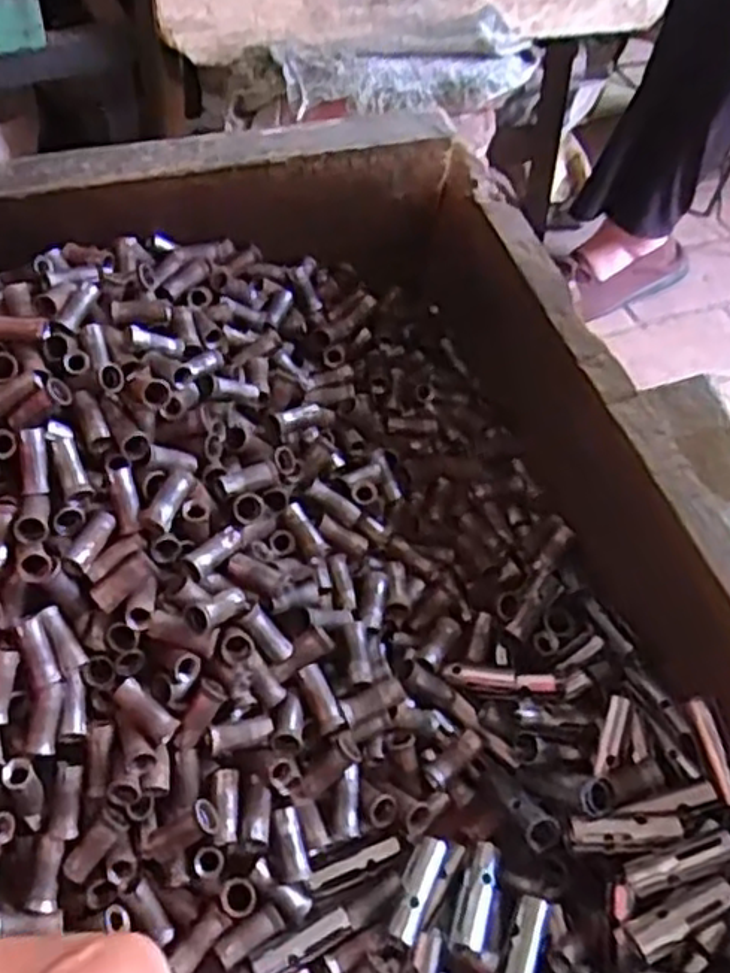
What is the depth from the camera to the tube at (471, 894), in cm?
30.9
